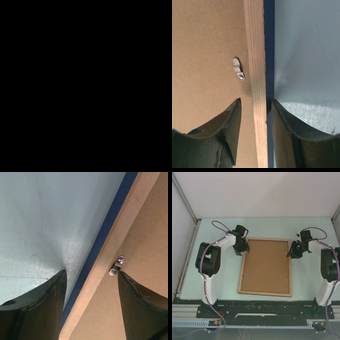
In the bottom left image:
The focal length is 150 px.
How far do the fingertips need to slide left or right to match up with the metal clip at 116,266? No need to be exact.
25 millimeters right.
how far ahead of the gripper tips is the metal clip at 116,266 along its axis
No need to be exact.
About 9 millimeters.
